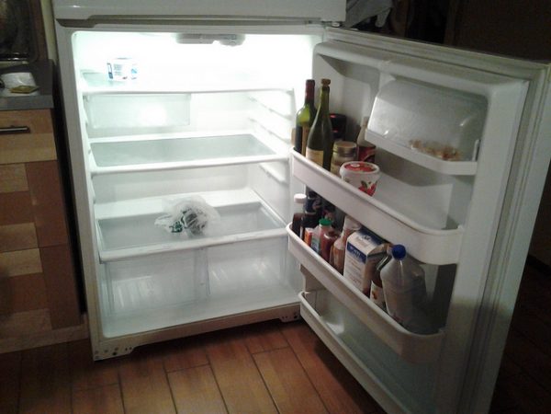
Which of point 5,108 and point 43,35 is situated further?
point 43,35

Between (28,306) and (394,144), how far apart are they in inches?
52.5

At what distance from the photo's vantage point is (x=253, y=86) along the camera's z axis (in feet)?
5.46

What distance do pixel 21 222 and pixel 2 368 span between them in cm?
54

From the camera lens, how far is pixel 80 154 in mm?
1424

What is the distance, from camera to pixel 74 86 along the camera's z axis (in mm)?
1347

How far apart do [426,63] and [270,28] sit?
0.56 meters

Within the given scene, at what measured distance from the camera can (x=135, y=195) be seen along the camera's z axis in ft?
7.16

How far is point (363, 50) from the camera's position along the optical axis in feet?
4.35

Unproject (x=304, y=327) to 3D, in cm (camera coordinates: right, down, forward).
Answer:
(11, 47, 193)

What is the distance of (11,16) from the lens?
174 cm

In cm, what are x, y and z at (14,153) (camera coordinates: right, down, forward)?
(-78, -16, 147)

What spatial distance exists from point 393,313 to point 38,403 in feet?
3.75

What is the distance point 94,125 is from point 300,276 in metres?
0.94

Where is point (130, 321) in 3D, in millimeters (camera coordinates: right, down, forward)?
(-520, 411, 1776)

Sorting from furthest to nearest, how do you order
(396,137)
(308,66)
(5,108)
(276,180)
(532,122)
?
(276,180), (308,66), (5,108), (396,137), (532,122)

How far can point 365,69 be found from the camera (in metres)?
1.44

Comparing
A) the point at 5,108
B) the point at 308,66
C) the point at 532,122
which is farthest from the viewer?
the point at 308,66

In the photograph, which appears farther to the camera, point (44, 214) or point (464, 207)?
point (44, 214)

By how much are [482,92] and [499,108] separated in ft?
0.14

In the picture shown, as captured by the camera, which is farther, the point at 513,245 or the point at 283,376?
the point at 283,376

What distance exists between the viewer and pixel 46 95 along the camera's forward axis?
1.44m

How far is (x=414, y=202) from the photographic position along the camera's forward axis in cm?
126
